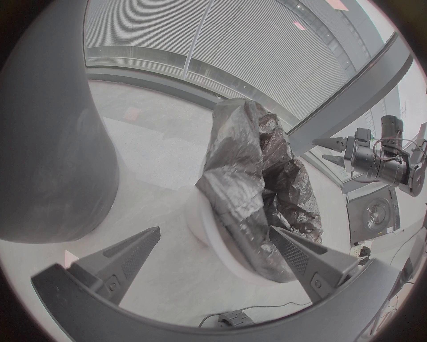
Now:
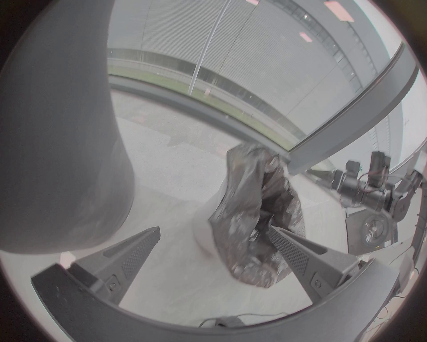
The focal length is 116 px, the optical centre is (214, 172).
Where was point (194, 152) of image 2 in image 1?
[184, 134]
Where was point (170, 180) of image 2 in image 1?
[158, 164]
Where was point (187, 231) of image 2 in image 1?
[180, 218]
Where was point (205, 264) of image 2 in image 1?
[202, 255]
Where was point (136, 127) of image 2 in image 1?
[123, 112]
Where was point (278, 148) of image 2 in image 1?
hidden
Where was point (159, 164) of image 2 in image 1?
[146, 147]
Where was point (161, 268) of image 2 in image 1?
[153, 261]
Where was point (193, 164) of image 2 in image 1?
[183, 146]
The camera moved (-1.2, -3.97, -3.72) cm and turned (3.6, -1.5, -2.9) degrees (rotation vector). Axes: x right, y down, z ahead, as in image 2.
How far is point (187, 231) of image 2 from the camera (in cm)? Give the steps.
In image 1: (180, 218)
Lens distortion: too large to triangulate
Depth: about 33.6 cm
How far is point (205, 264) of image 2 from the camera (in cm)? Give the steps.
In image 1: (202, 255)
Lens distortion: too large to triangulate
Depth: about 31.3 cm
